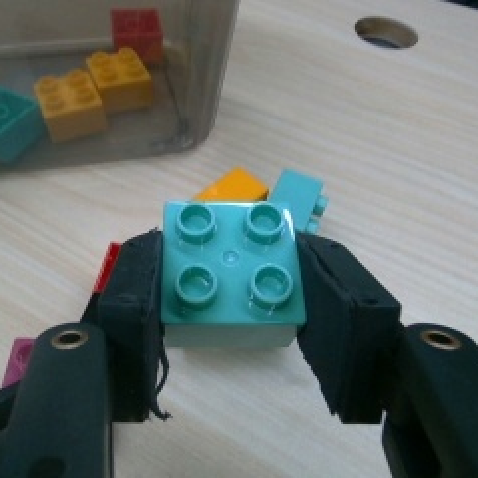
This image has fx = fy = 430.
What would you say the width of the square orange toy brick located at (64, 94) is?
Answer:
The width across the square orange toy brick located at (64, 94) works out to 28 mm.
Depth comparison between the square orange toy brick located at (64, 94) and the teal block located at (232, 299): which is farther?
Answer:
Out of the square orange toy brick located at (64, 94) and the teal block located at (232, 299), the one further from the camera is the square orange toy brick.
